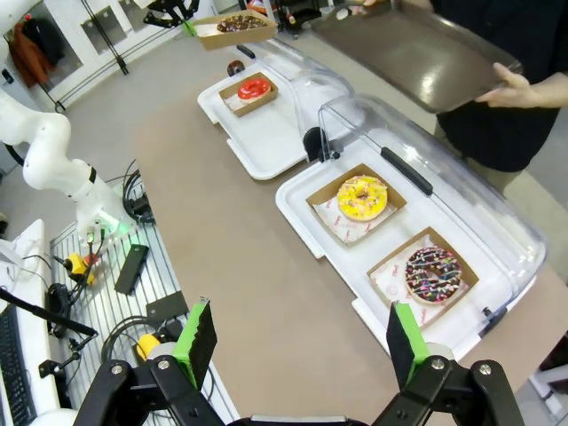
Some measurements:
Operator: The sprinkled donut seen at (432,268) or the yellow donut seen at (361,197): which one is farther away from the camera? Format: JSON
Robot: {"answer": "yellow donut"}
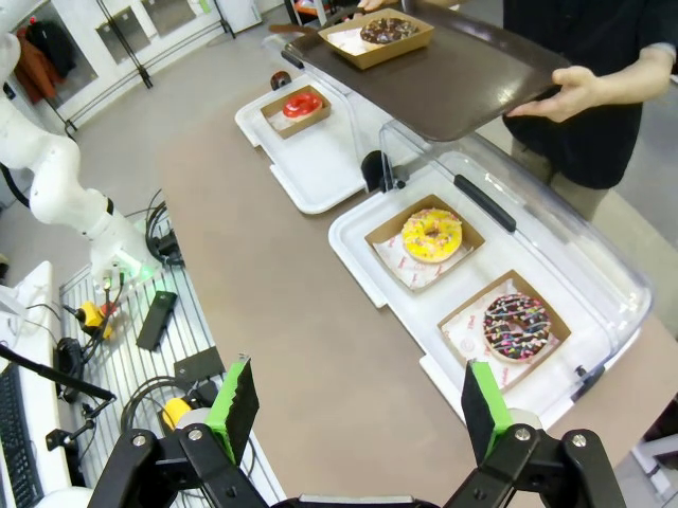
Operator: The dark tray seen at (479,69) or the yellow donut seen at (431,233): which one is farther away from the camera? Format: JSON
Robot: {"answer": "yellow donut"}
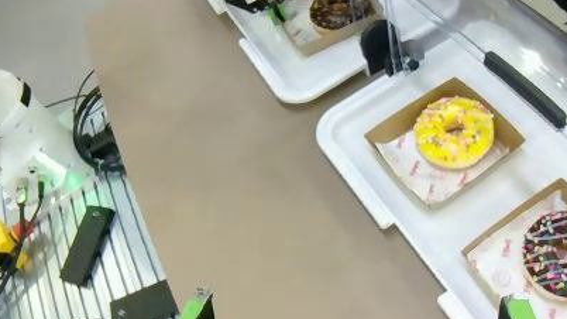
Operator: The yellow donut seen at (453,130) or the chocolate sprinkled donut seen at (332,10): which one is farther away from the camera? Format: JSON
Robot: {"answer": "chocolate sprinkled donut"}
